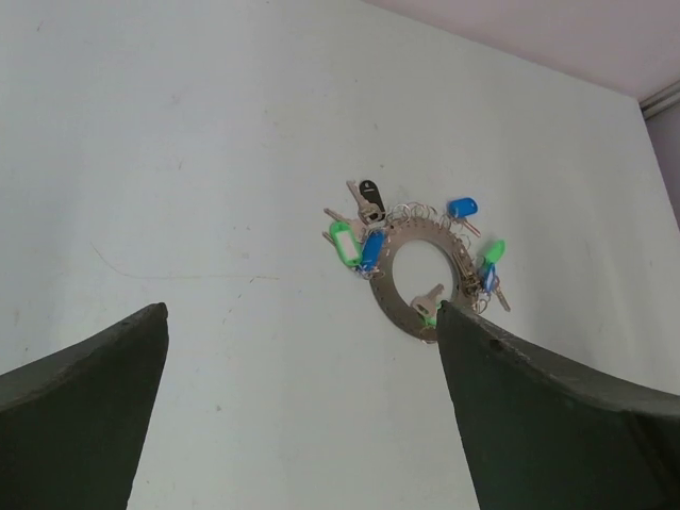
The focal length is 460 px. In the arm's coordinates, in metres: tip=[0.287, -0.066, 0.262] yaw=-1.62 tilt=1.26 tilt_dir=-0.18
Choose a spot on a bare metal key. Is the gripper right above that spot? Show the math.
Bare metal key: pixel (367, 210)
Where the gripper would land: (181, 383)
Error right in the image ≈ 0.179 m
Error up in the image ≈ 0.187 m
Image right, in the arm's axes = (cos(yaw), sin(yaw)) = (cos(-1.62), sin(-1.62)) = (-0.049, -0.999)
Image up, in the arm's axes = (-sin(yaw), cos(yaw)) = (0.999, -0.049)
Move = error right * image right + error up * image up = 0.179 * (-0.049, -0.999) + 0.187 * (0.999, -0.049) = (0.178, -0.188) m
New position = tip + move = (0.287, -0.066) + (0.178, -0.188) = (0.465, -0.254) m
Length of the move = sqrt(0.178^2 + (-0.188)^2) = 0.259 m
Lined up (within 0.02 m)? 0.259 >= 0.02, so no
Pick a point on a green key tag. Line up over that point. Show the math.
Green key tag: pixel (338, 231)
Where the gripper would land: (181, 383)
Error right in the image ≈ 0.143 m
Error up in the image ≈ 0.156 m
Image right, in the arm's axes = (cos(yaw), sin(yaw)) = (cos(-1.62), sin(-1.62)) = (-0.049, -0.999)
Image up, in the arm's axes = (-sin(yaw), cos(yaw)) = (0.999, -0.049)
Move = error right * image right + error up * image up = 0.143 * (-0.049, -0.999) + 0.156 * (0.999, -0.049) = (0.149, -0.151) m
New position = tip + move = (0.287, -0.066) + (0.149, -0.151) = (0.436, -0.217) m
Length of the move = sqrt(0.149^2 + (-0.151)^2) = 0.212 m
Lined up already (within 0.02 m)? 0.212 >= 0.02, so no
